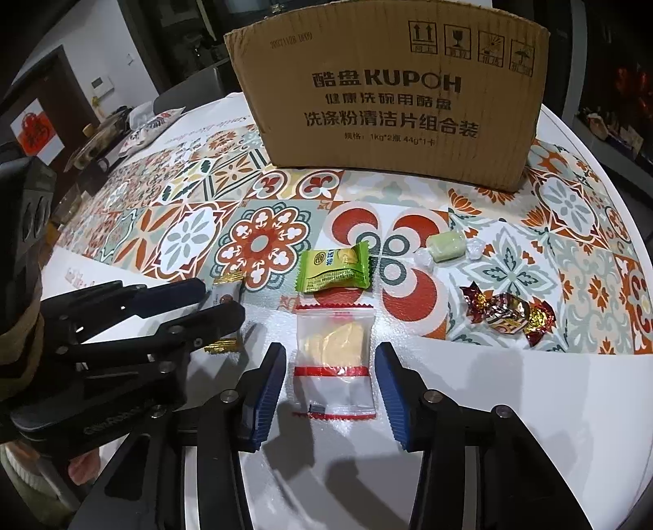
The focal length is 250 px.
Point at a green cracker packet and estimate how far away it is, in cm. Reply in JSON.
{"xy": [338, 267], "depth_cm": 14.7}
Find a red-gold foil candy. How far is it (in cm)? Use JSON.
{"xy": [506, 313], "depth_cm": 10.7}
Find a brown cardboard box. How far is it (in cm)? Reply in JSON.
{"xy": [434, 89], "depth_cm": 12.0}
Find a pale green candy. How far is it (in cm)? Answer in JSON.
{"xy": [447, 245], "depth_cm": 14.5}
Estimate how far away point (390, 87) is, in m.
0.130
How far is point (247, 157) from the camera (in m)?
0.272
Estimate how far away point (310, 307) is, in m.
0.150
